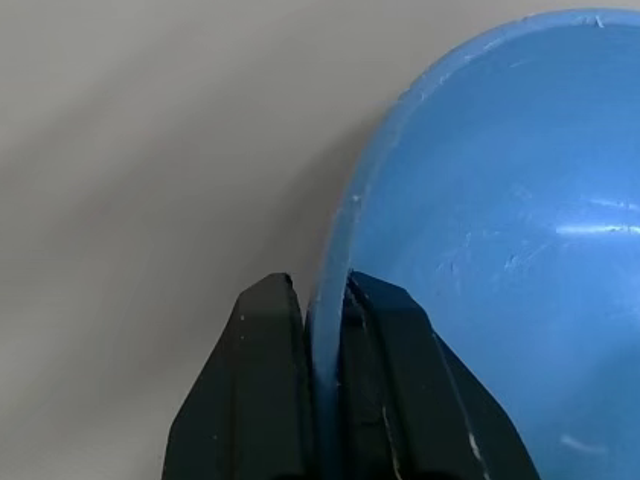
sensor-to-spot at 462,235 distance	12.8 cm
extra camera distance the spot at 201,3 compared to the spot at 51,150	2.7 cm
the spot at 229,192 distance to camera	15.1 cm
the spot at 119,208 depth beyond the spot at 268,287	5.9 cm
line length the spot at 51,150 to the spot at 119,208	2.2 cm
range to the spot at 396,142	8.6 cm
